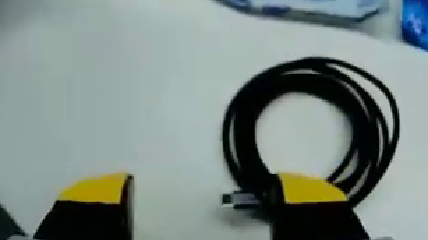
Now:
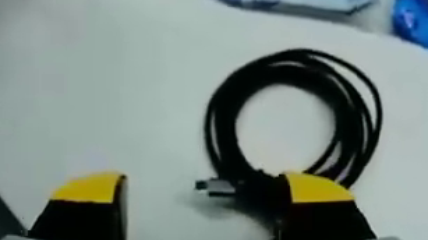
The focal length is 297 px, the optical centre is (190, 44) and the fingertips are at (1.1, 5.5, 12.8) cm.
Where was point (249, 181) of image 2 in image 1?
[269, 192]
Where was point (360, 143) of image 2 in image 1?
[376, 152]
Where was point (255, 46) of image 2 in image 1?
[268, 53]
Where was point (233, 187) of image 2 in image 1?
[257, 199]
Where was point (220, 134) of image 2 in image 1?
[239, 143]
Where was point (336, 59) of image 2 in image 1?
[352, 67]
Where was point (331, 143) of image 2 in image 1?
[348, 153]
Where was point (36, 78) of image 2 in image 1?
[40, 85]
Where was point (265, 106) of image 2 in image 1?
[283, 115]
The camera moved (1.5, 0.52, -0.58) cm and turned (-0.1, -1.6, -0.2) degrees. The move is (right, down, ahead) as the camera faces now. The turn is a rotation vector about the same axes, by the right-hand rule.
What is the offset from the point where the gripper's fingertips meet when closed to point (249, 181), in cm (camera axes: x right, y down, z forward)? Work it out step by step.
Match in image 1: (269, 192)
Lens distortion: too large to triangulate
Depth: about 14.1 cm
Right of the camera: about 3.1 cm
Down from the camera: about 7.2 cm
From the fingertips = (right, down, depth) - fingertips = (3.1, 7.2, 14.1) - (1.1, 5.5, 12.8) = (2.0, 1.7, 1.3) cm
If I closed now, would that point be between the fingertips? maybe
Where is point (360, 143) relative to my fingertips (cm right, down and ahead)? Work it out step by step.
Match in image 1: (376, 152)
Lens distortion: too large to triangulate
Depth: about 14.4 cm
Right of the camera: about 9.8 cm
Down from the camera: about 5.7 cm
From the fingertips = (right, down, depth) - fingertips = (9.8, 5.7, 14.4) - (1.1, 5.5, 12.8) = (8.7, 0.2, 1.6) cm
If I closed now, would that point be between the fingertips? no
